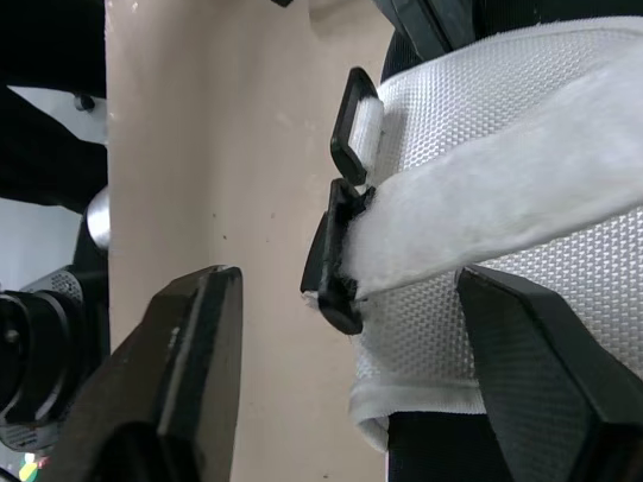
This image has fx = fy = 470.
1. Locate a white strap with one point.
x=519, y=195
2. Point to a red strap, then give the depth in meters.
no red strap visible
